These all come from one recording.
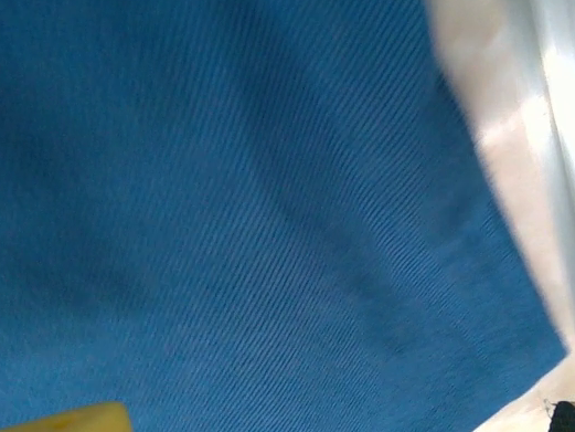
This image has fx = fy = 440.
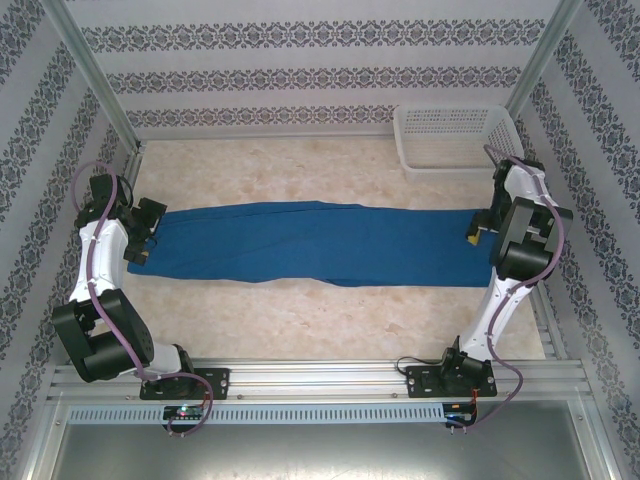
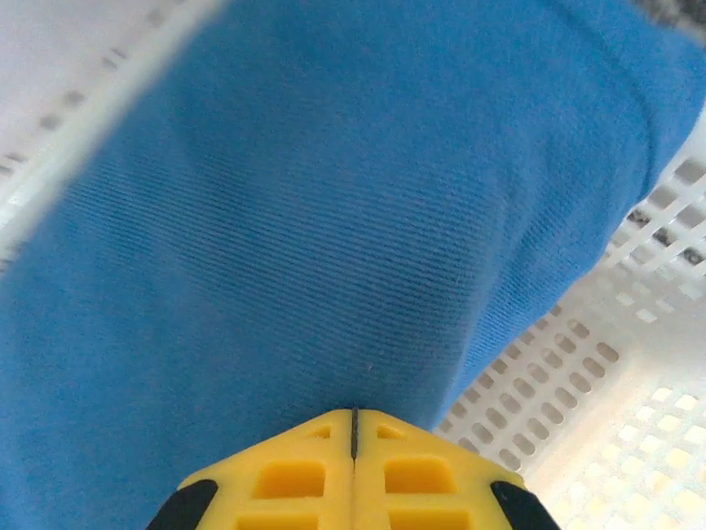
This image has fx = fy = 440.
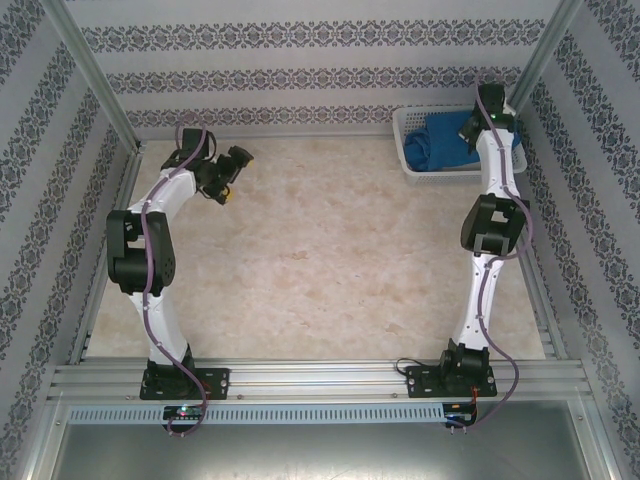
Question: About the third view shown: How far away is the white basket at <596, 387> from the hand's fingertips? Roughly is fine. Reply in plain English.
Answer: Something like 0.15 metres.

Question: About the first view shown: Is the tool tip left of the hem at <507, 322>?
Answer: Yes.

